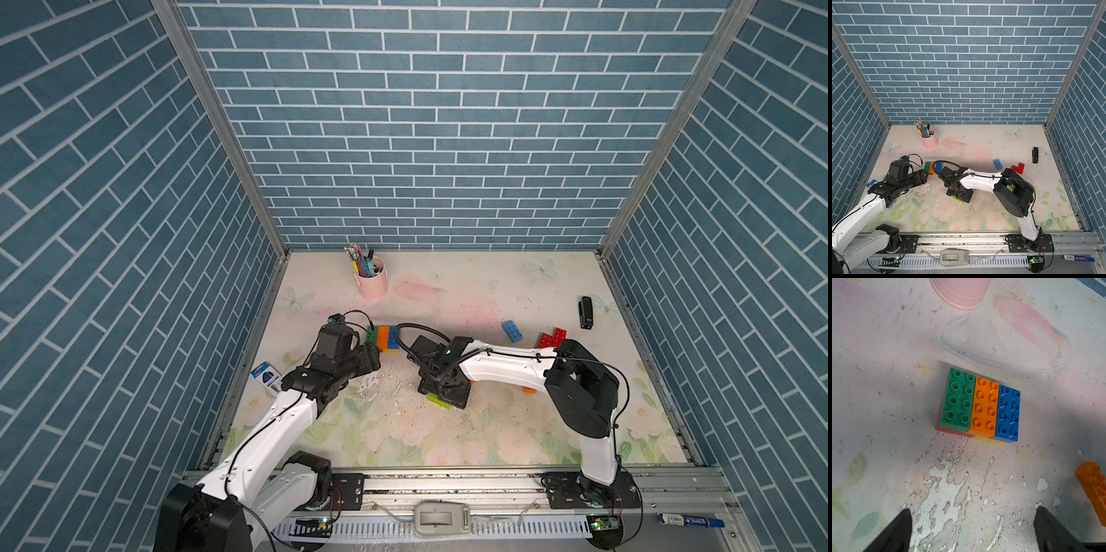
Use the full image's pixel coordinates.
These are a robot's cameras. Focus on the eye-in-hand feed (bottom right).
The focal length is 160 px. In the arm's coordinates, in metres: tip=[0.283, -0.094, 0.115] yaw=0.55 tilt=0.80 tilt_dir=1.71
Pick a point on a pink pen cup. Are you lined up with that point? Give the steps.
Pink pen cup: pixel (960, 287)
Going straight down, the gripper lands at: (939, 485)
Offset right in the picture ~ 0.010 m
Offset up in the picture ~ 0.247 m
Picture right, in the arm's axes = (cos(yaw), sin(yaw)) = (cos(0.55), sin(0.55)) = (0.853, 0.523)
Picture up, in the arm's axes = (-sin(yaw), cos(yaw)) = (-0.523, 0.853)
Move = offset right * picture right + offset up * picture up = 0.010 * (0.853, 0.523) + 0.247 * (-0.523, 0.853) = (-0.121, 0.216) m
New position = tip + move = (0.283, -0.094) + (-0.121, 0.216) = (0.162, 0.122) m
Distance to move = sqrt((-0.121)**2 + 0.216**2) = 0.248 m
Lined up (within 0.02 m)? 0.248 >= 0.02, so no
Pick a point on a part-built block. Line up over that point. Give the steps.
Part-built block: pixel (983, 405)
Going straight down, the gripper lands at: (939, 485)
Offset right in the picture ~ 0.040 m
Offset up in the picture ~ 0.086 m
Picture right, in the arm's axes = (cos(yaw), sin(yaw)) = (cos(0.55), sin(0.55)) = (0.853, 0.523)
Picture up, in the arm's axes = (-sin(yaw), cos(yaw)) = (-0.523, 0.853)
Move = offset right * picture right + offset up * picture up = 0.040 * (0.853, 0.523) + 0.086 * (-0.523, 0.853) = (-0.011, 0.094) m
New position = tip + move = (0.283, -0.094) + (-0.011, 0.094) = (0.272, 0.000) m
Distance to move = sqrt((-0.011)**2 + 0.094**2) = 0.095 m
Lined up before moving (within 0.02 m)? 0.095 >= 0.02, so no
